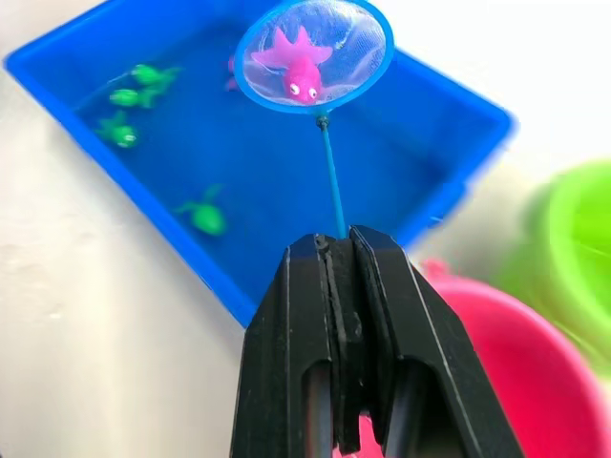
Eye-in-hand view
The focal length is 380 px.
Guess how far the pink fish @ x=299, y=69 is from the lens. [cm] 17.8 centimeters.
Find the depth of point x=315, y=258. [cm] 7.3 centimeters.
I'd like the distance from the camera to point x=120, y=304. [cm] 26.3 centimeters.
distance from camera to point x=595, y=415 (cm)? 14.3 centimeters.
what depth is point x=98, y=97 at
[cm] 31.8 centimeters.
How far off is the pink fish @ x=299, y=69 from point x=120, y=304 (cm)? 20.2 centimeters.
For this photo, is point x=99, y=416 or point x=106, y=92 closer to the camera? Point x=99, y=416.
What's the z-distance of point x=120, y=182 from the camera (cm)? 23.4 centimeters.
